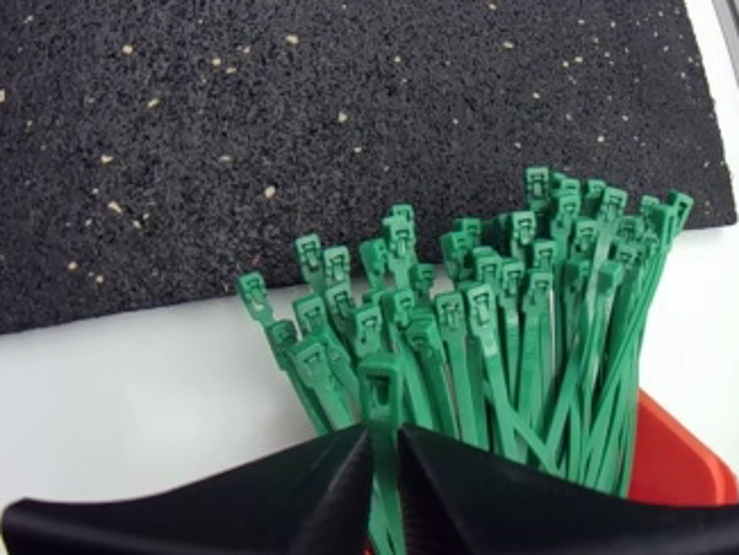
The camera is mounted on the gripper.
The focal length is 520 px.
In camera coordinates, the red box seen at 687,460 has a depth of 17.0cm.
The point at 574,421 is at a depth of 16.6cm.
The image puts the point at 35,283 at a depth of 17.7cm.
